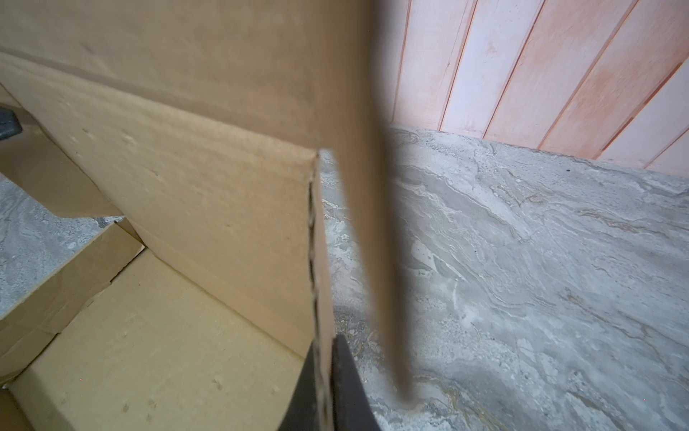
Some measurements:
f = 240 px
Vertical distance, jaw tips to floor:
0.142 m
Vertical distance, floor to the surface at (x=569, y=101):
0.062 m
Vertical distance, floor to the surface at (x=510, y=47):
0.112 m
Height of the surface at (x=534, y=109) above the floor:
0.048 m
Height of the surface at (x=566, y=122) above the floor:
0.037 m
